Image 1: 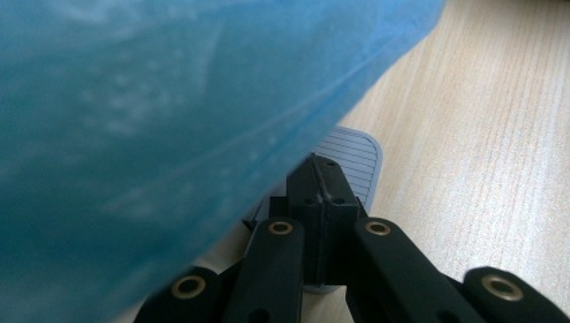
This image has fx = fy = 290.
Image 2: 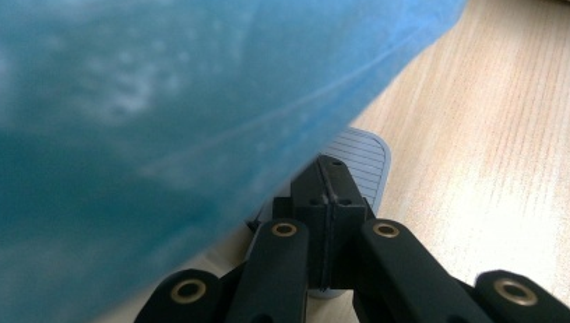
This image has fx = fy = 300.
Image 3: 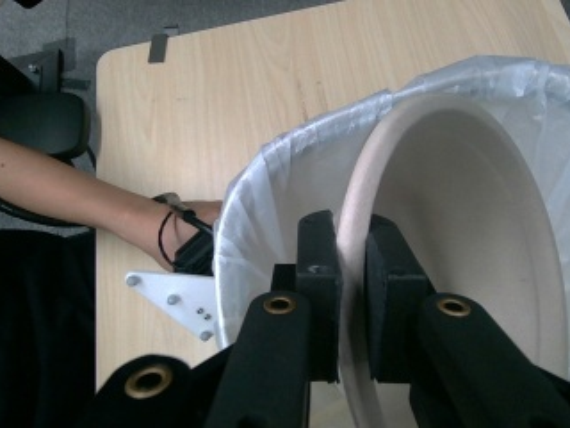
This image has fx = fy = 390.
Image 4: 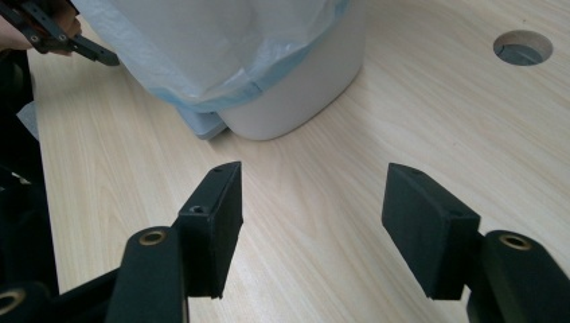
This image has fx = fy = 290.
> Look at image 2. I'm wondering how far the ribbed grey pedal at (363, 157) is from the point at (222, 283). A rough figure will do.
approx. 88 mm
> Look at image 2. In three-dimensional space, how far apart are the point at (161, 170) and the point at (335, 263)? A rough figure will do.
approx. 59 mm
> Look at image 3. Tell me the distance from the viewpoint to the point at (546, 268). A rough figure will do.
approx. 169 mm
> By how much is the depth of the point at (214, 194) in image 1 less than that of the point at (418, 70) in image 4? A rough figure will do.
206 mm
